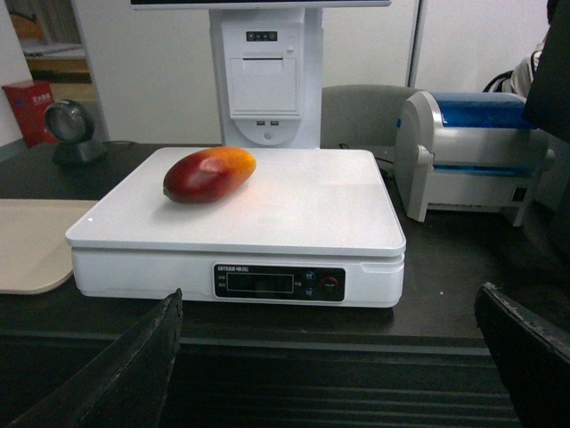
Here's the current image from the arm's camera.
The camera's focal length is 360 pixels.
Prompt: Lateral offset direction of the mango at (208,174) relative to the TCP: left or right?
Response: I'm going with left.

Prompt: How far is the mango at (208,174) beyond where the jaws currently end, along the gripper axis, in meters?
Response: 0.293 meters or so.

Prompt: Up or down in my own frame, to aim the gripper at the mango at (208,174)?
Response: Move down.

